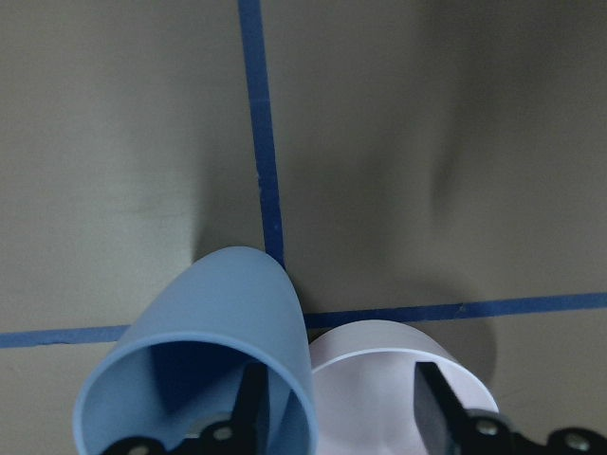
The depth at the spot at (249, 66) is 20.3 centimeters.
The camera sees the spot at (82, 148) at a depth of 21.4 centimeters.
The spot at (82, 148) lies at a distance from the spot at (249, 66) of about 9.1 centimeters.
The picture puts the spot at (156, 190) at a depth of 22.2 centimeters.
The actual distance between the spot at (92, 440) and the spot at (355, 385) is close to 15.2 centimeters.
The straight-line distance between the spot at (559, 276) and the spot at (91, 142) is 25.3 centimeters.
